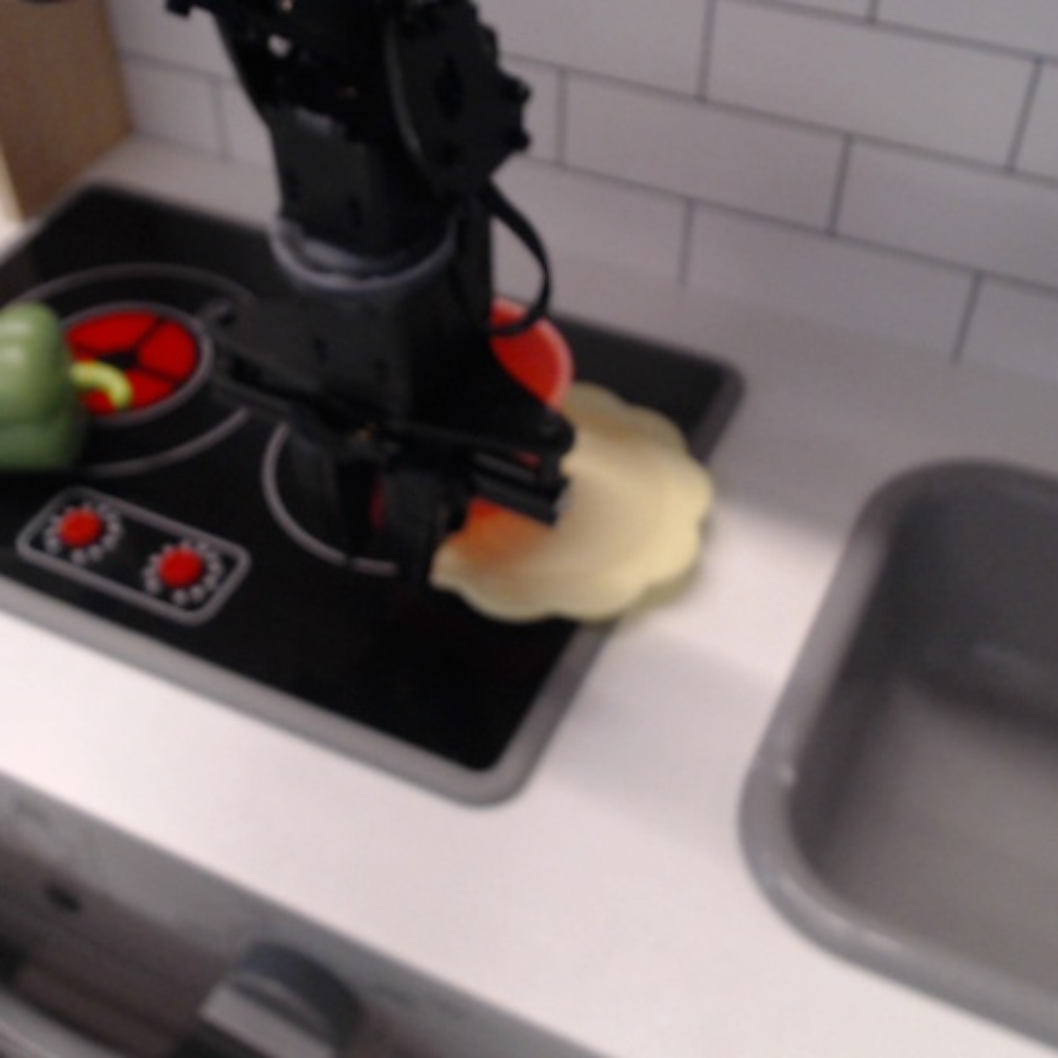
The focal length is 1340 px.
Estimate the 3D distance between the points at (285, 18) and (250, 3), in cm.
0.8
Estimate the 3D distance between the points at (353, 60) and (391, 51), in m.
0.011
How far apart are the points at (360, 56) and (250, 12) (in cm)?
3.1
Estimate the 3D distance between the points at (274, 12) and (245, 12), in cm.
0.8
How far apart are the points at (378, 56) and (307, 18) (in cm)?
2.5
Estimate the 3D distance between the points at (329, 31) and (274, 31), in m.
0.014
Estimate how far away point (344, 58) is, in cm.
22.9
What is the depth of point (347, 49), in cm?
22.8
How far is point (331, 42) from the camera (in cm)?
22.3
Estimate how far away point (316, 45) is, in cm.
22.0
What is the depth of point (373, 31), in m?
0.231
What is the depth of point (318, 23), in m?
0.217
